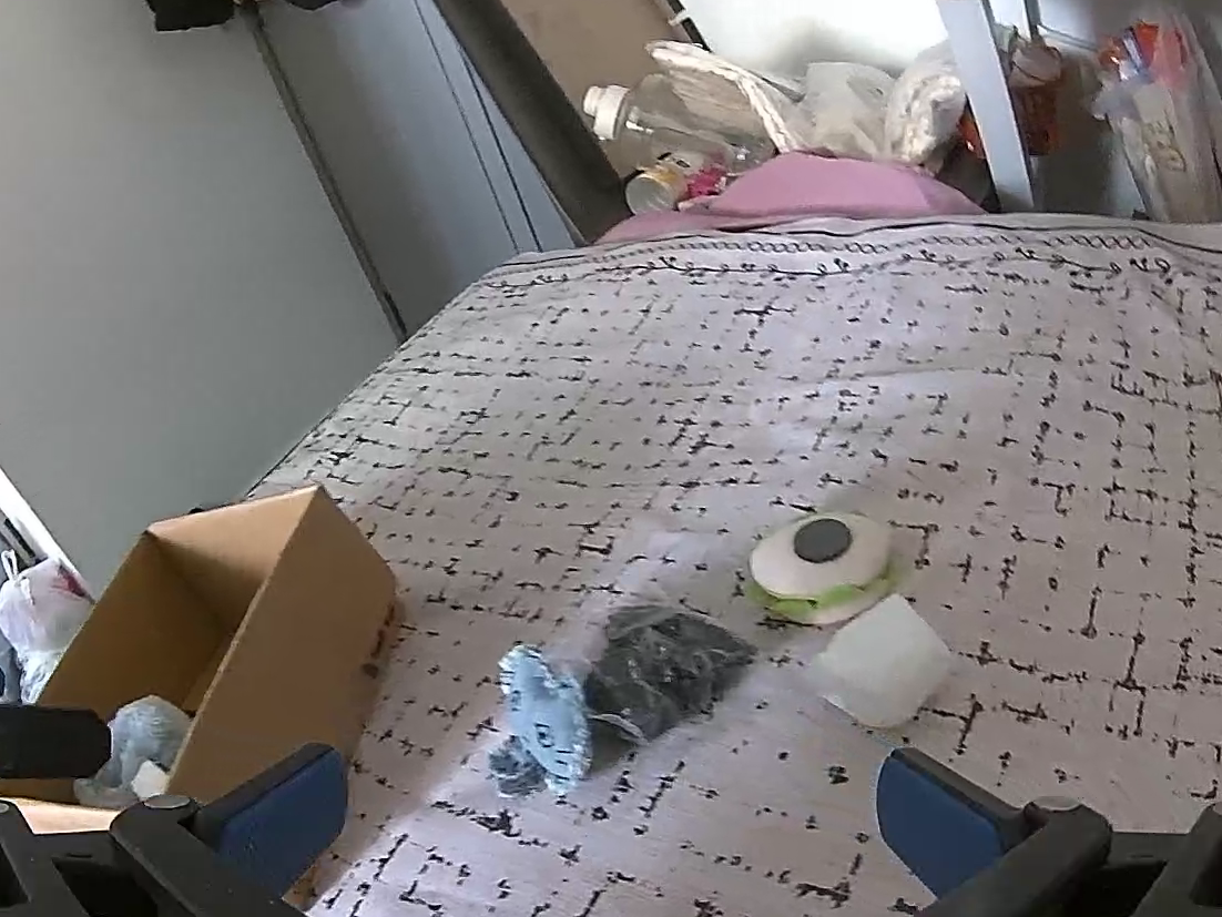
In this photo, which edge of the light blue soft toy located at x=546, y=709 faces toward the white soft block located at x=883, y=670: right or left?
right
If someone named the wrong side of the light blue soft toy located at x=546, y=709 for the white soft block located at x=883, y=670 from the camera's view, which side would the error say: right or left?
left
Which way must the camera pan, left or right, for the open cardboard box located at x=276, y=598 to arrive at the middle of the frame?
left
